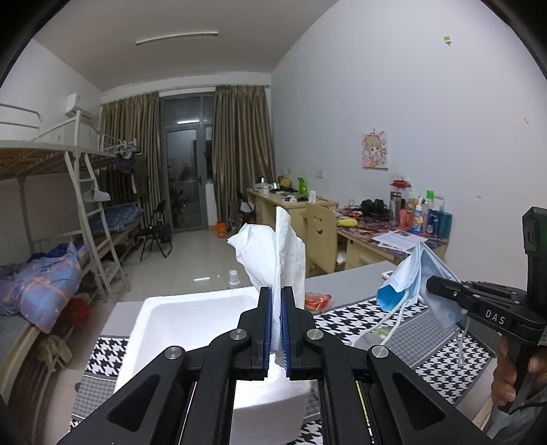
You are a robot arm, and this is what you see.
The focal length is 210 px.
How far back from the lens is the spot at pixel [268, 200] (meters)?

Approximately 2.365 meters

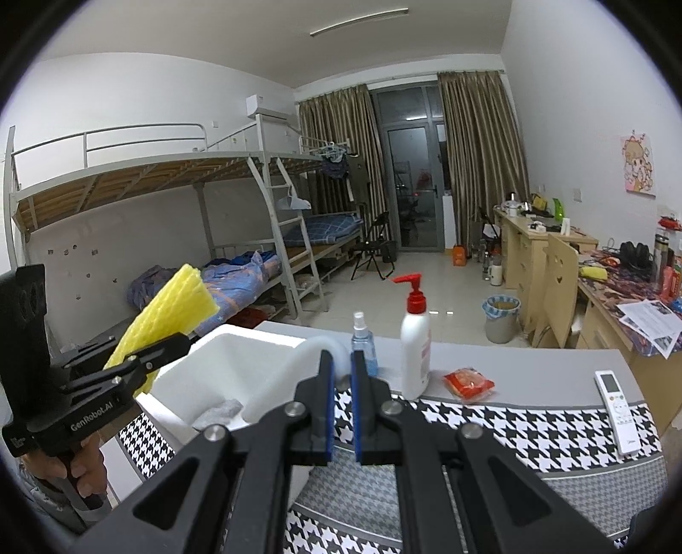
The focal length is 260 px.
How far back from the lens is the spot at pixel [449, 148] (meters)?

Approximately 3.013 meters

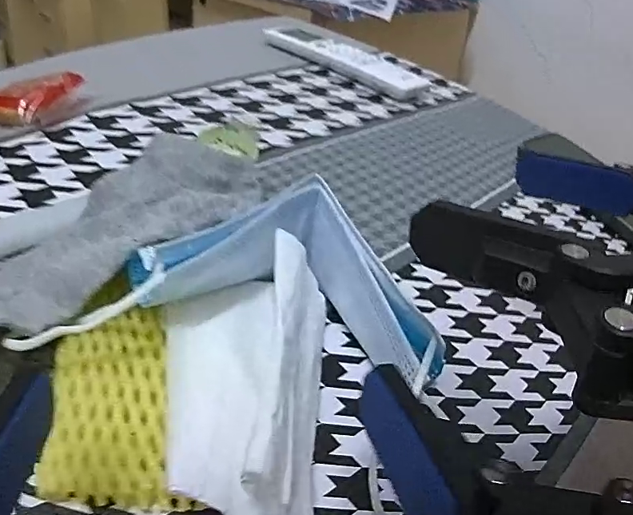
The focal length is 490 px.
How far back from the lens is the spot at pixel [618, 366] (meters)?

Approximately 0.076 meters

